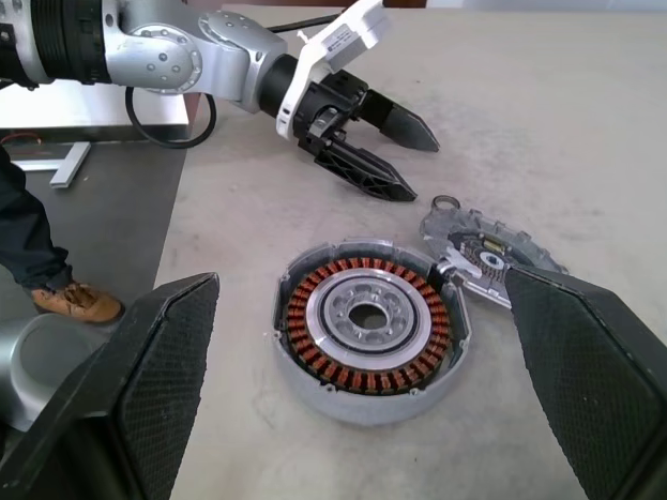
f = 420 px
Seen from the camera, the surface at (494, 164) lies at a depth of 335 mm.
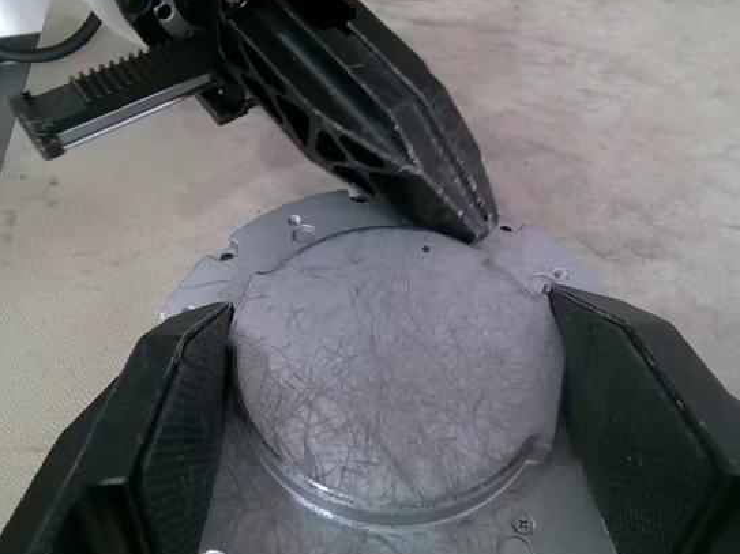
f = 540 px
Seen from the camera, the surface at (544, 53) lies at a depth of 204 mm.
